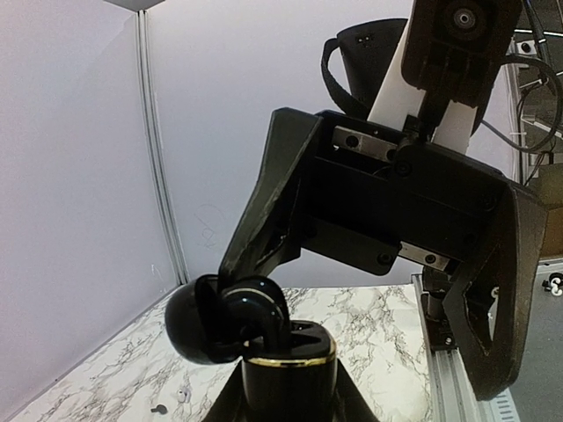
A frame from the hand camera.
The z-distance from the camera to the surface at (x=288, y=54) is 68.7 cm.
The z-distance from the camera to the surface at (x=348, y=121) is 12.9 cm.
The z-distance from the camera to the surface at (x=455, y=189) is 10.8 cm.
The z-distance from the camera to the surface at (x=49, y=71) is 49.4 cm.
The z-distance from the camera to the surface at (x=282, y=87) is 71.7 cm.
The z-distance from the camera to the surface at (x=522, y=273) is 7.1 cm.
